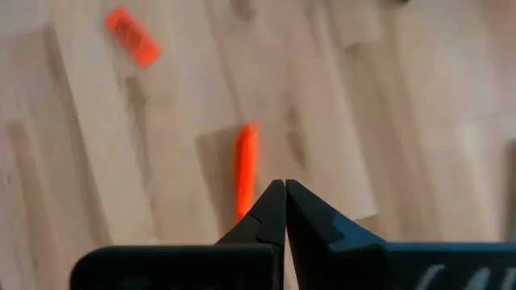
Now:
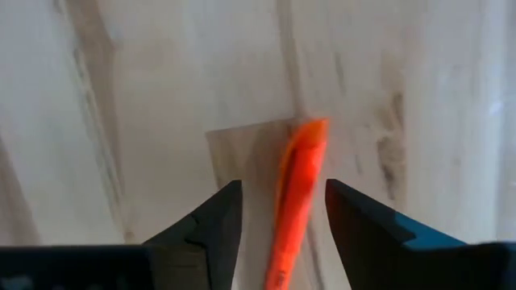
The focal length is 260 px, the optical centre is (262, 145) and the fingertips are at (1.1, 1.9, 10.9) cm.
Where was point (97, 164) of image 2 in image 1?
[136, 163]
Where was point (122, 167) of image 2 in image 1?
[149, 162]
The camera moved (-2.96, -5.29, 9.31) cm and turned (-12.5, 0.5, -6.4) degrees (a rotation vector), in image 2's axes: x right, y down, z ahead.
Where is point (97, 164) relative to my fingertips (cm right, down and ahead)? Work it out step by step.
Match in image 1: (136, 163)
Lens distortion: small
Without the rotation = (136, 163) rotated by (12.5, -0.5, 6.4) degrees = (133, 91)
Parallax in y = 91 - 164 = -73 px
Pixels from centre = 91 - 145 = -54 px
Depth = (focal length * move down - pixels from centre * move ahead) / parallax = (260 * (-5.29) - (-54) * 9.31) / (-73) = (-1375.4 - (-502.74)) / (-73) = -872.66 / (-73) = 12.0 cm
Right of the camera = (x - centre x) * depth / focal length = (97 - 262) * 12.0 / 260 = -7.6 cm
Down from the camera = (y - centre y) * depth / focal length = (164 - 145) * 12.0 / 260 = 0.9 cm
From the fingertips = (right, down, depth) - fingertips = (-7.6, 0.9, 12.0) - (1.1, 1.9, 10.9) = (-8.7, -1.0, 1.1) cm
Between the fingers? no
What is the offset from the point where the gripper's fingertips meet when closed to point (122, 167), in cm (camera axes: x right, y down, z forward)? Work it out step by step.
Match in image 1: (149, 162)
Lens distortion: small
Without the rotation = (149, 162) rotated by (12.5, -0.5, 6.4) degrees = (147, 92)
Parallax in y = 92 - 167 = -75 px
Pixels from centre = 92 - 145 = -53 px
Depth = (focal length * move down - pixels from centre * move ahead) / parallax = (260 * (-5.29) - (-53) * 9.31) / (-75) = (-1375.4 - (-493.43)) / (-75) = -881.97 / (-75) = 11.8 cm
Right of the camera = (x - centre x) * depth / focal length = (122 - 262) * 11.8 / 260 = -6.4 cm
Down from the camera = (y - centre y) * depth / focal length = (167 - 145) * 11.8 / 260 = 1.0 cm
From the fingertips = (right, down, depth) - fingertips = (-6.4, 1.0, 11.8) - (1.1, 1.9, 10.9) = (-7.5, -0.9, 0.9) cm
Between the fingers? no
